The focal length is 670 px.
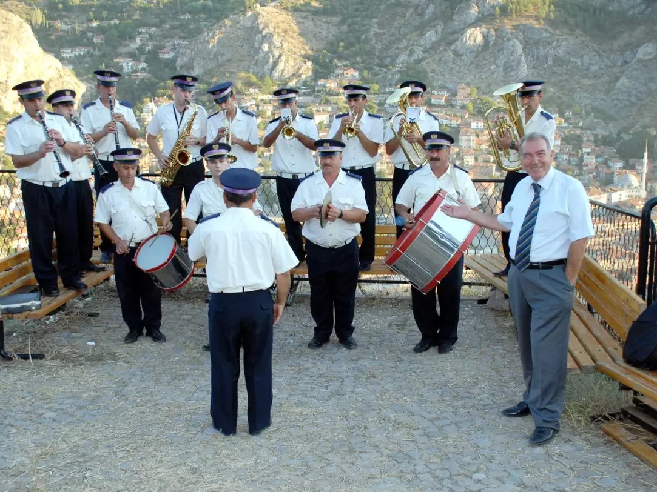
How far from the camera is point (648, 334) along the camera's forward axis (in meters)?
4.29

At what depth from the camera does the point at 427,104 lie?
47467mm

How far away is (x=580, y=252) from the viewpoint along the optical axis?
13.6ft

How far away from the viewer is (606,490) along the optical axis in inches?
147

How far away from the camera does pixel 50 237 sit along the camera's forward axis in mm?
6544

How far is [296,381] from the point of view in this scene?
5.54 meters

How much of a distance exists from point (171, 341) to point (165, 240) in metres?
1.05

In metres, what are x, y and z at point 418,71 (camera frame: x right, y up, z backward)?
(6.65, 12.87, -49.53)

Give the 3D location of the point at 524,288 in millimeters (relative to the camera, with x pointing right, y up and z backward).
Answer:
(1273, -278, -4376)

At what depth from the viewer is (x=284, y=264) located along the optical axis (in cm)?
435

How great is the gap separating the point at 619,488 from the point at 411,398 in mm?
1706

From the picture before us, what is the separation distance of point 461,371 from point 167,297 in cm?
377

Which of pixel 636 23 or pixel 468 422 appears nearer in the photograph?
pixel 468 422

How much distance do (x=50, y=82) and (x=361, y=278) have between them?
46.5 metres

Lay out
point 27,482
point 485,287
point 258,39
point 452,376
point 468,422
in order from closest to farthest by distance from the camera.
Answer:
point 27,482 < point 468,422 < point 452,376 < point 485,287 < point 258,39

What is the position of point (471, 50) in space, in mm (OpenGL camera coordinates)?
(11036, 15081, -51921)

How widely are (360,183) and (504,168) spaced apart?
59.5 inches

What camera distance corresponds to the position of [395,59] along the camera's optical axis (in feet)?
167

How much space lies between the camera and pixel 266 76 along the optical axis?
4833 cm

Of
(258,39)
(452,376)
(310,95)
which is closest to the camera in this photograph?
(452,376)

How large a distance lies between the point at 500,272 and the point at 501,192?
85cm

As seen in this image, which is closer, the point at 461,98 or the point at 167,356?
the point at 167,356
